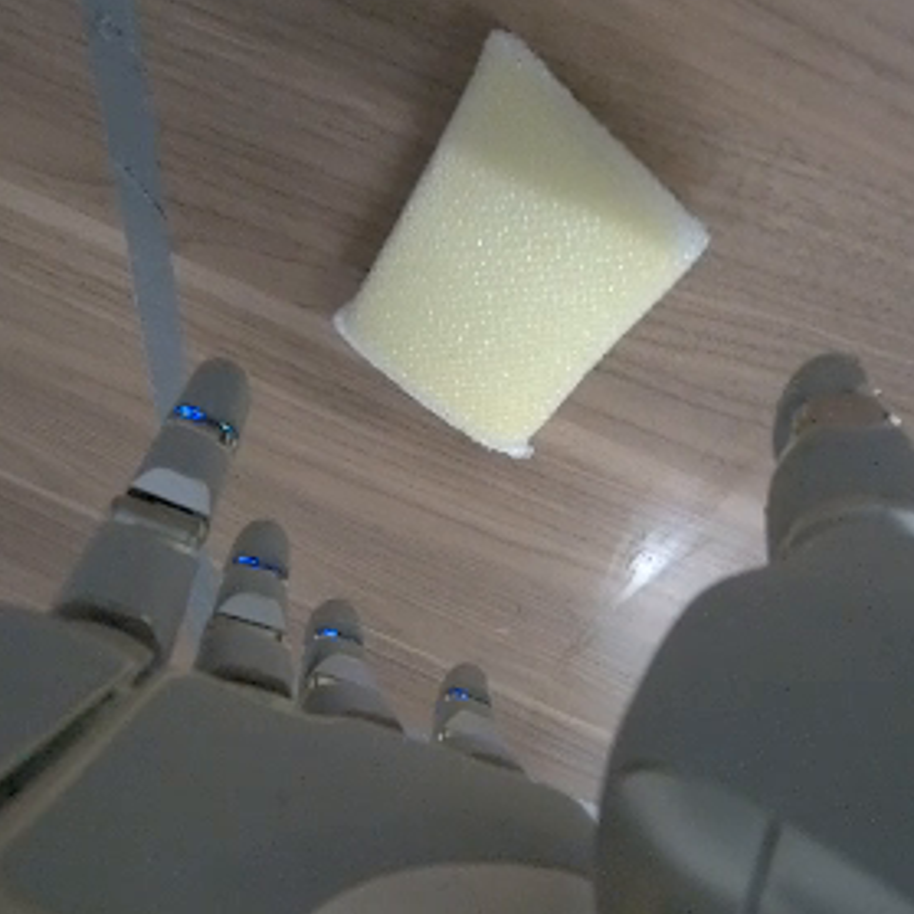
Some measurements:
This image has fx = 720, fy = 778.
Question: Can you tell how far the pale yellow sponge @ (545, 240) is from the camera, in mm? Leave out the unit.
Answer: 200

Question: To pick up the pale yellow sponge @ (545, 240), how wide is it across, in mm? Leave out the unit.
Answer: 69

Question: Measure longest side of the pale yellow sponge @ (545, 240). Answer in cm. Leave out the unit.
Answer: 10

